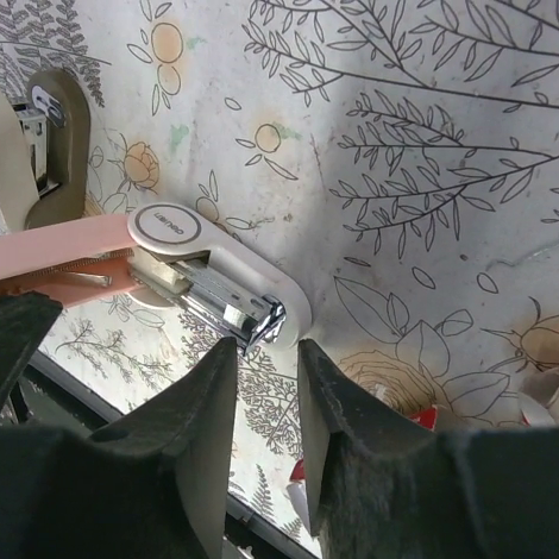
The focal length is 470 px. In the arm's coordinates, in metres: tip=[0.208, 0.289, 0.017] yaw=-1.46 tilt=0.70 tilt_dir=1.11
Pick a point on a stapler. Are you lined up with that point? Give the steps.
Stapler: pixel (161, 255)
Where the gripper would land if lowered straight down: (273, 344)
Offset right in the image ≈ -0.034 m
Offset up in the image ≈ 0.027 m
Image right, in the arm's axes = (cos(yaw), sin(yaw)) = (cos(-1.46), sin(-1.46)) = (0.111, -0.994)
Image up, in the arm's axes = (-sin(yaw), cos(yaw)) = (0.994, 0.111)
Move = offset right × image right + offset up × image up = -0.034 × (0.111, -0.994) + 0.027 × (0.994, 0.111) = (0.023, 0.037) m
Goal = tip + move = (0.208, 0.289) + (0.023, 0.037) = (0.231, 0.326) m
Distance to move = √(0.023² + 0.037²) = 0.044 m
Lined up (within 0.02 m)? 0.044 ≥ 0.02, so no
